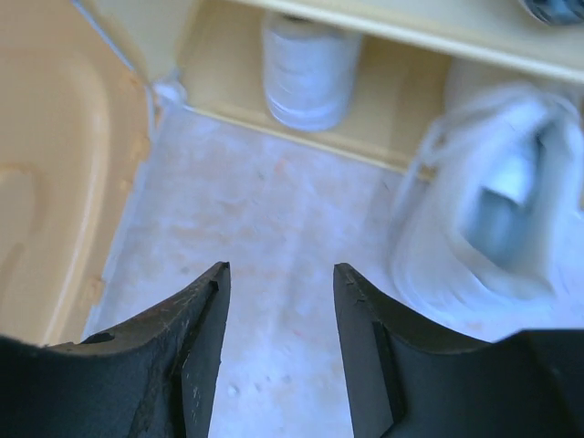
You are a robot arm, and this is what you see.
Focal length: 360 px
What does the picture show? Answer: A blurry close view of a pale surface with a low shelf, some whitish objects and a tan panel-like shape, seen past two black gripper fingers.
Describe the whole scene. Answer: Two black gripper fingers reach in from the bottom over a pale, speckled surface. A large tan shape with a curved edge is on the left, and a bulky whitish object with an opening is on the right. Behind them is a cream-coloured shelf with a white rounded object on it, and everything beyond the fingers is out of focus.
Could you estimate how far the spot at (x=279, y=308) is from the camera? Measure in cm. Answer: Around 28.9 cm.
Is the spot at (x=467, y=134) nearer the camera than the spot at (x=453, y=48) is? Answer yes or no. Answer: no
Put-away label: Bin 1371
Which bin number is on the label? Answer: Bin 1371
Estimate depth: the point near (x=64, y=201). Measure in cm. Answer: I'd estimate 23.0 cm.
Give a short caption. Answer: Black gripper facing a blurry shelf
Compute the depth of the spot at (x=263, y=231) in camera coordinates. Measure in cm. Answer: I'd estimate 30.2 cm.
